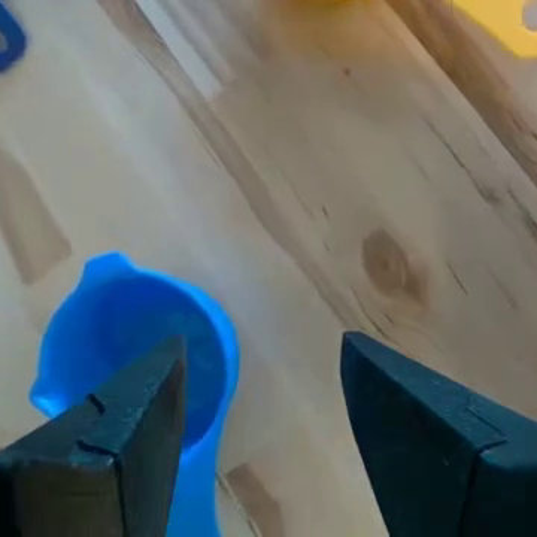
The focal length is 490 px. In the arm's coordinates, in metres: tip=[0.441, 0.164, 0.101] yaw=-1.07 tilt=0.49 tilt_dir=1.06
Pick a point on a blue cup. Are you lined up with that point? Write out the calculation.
Blue cup: at (130, 306)
Where the gripper would land: (315, 325)
Offset right in the picture: about -0.070 m
Offset up in the picture: about 0.008 m
Picture right, in the arm's axes = (cos(yaw), sin(yaw)) = (cos(-1.07), sin(-1.07)) = (0.480, -0.877)
Picture up, in the arm's axes = (-sin(yaw), cos(yaw)) = (0.877, 0.480)
Move = offset right * picture right + offset up * picture up = -0.070 * (0.480, -0.877) + 0.008 * (0.877, 0.480) = (-0.027, 0.065) m
Target = tip + move = (0.441, 0.164) + (-0.027, 0.065) = (0.414, 0.229) m
Distance to move = sqrt((-0.027)^2 + 0.065^2) = 0.070 m
Lined up (within 0.02 m)? 0.070 >= 0.02, so no
